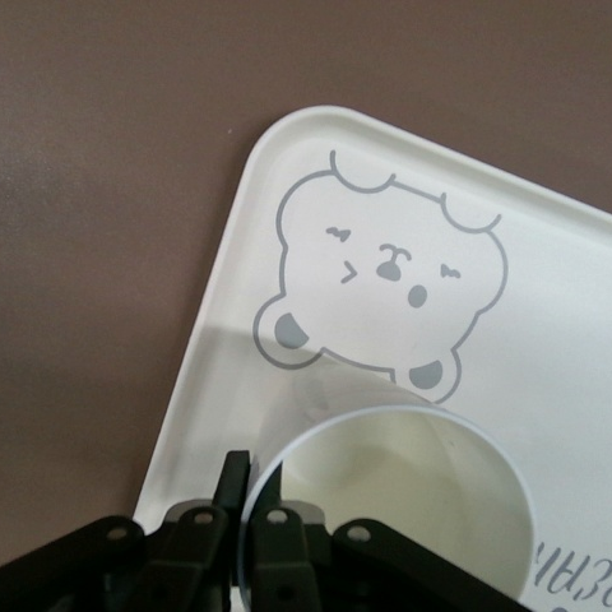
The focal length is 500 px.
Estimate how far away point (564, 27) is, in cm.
20.7
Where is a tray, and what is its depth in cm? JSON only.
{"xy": [379, 251], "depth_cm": 20.5}
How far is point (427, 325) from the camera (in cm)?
21.1
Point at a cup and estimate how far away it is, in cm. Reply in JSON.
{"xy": [362, 446], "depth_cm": 20.1}
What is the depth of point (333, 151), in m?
0.198
